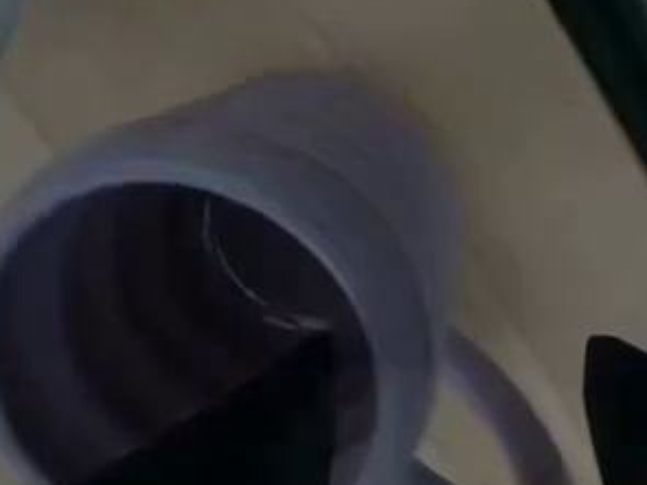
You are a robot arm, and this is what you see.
Q1. How far back from the lens is the point at (141, 49)?
1. 10.4 cm 2. 21.8 cm 3. 2.3 cm 4. 4.9 cm
A1. 2. 21.8 cm

Q2. How far away from the viewer does the point at (643, 330) sit?
1. 122.2 cm 2. 68.1 cm 3. 21.1 cm 4. 37.9 cm
A2. 3. 21.1 cm

Q3. Work out how far the point at (371, 227) is from the camera's viewpoint.
1. 11.5 cm 2. 23.6 cm
A3. 1. 11.5 cm

Q4. Tell me how far into the scene the point at (365, 12) sits, measured from the camera.
1. 20.0 cm 2. 30.2 cm
A4. 1. 20.0 cm

Q5. Estimate the camera's range to the point at (520, 31).
1. 9.4 cm 2. 19.2 cm 3. 39.0 cm
A5. 2. 19.2 cm

Q6. distance from the point at (141, 49) to the point at (520, 31)?
1. 7.1 cm 2. 17.4 cm 3. 27.2 cm 4. 11.1 cm
A6. 4. 11.1 cm

Q7. How far does the point at (174, 343) lie from the point of view of this shot?
1. 12.3 cm 2. 17.8 cm 3. 8.5 cm
A7. 2. 17.8 cm

Q8. depth from camera for the point at (637, 134)
1. 19.4 cm 2. 33.6 cm
A8. 1. 19.4 cm

